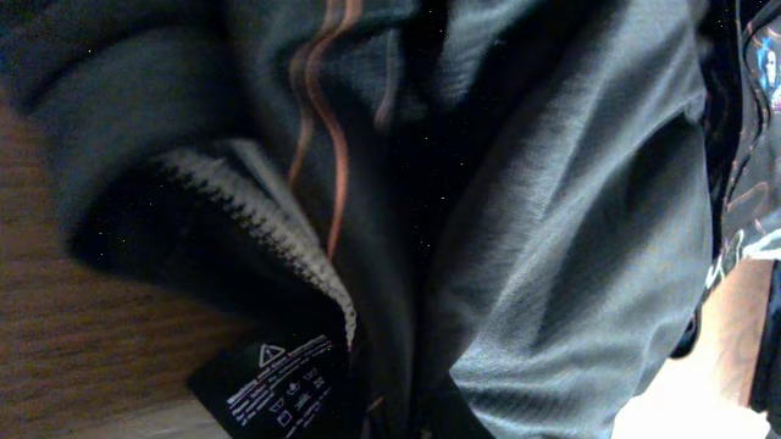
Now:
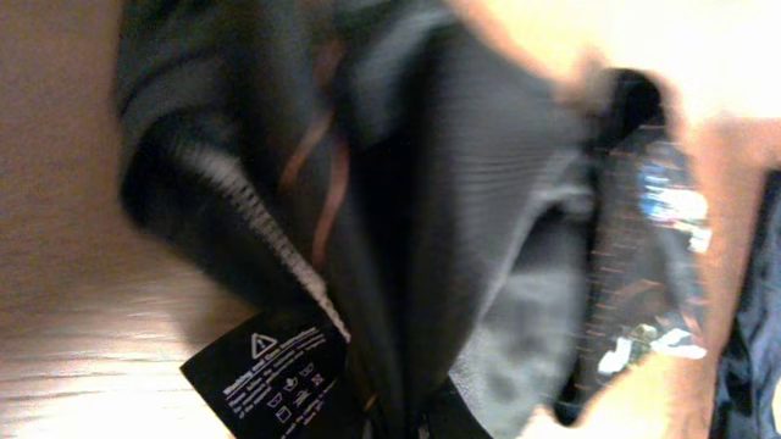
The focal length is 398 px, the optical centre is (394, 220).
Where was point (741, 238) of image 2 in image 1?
out of view
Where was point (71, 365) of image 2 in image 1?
out of view
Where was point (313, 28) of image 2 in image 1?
out of view
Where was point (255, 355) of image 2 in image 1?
moved
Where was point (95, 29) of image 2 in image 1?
out of view
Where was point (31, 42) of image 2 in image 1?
out of view
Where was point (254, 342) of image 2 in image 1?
moved
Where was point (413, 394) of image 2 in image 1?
on the gripper
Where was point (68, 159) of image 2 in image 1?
out of view
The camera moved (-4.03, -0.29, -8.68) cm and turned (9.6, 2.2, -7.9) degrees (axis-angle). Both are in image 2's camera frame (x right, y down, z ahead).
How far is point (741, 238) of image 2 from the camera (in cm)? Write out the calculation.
Match in image 1: out of view, so can't triangulate
Estimated depth ≈ 55.8 cm
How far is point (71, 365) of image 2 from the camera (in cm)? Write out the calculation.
Match in image 1: out of view, so can't triangulate
Estimated depth ≈ 9.4 cm
